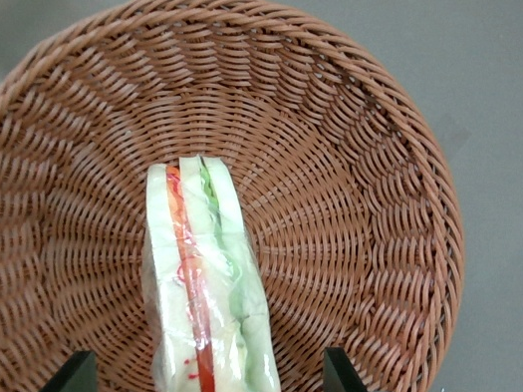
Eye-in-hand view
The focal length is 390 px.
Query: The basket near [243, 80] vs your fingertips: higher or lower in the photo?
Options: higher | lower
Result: higher
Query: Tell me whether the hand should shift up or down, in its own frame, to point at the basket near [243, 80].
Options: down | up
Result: up
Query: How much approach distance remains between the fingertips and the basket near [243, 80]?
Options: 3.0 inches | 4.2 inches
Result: 4.2 inches
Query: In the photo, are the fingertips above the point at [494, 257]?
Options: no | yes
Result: no
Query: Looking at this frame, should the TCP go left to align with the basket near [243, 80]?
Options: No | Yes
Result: No
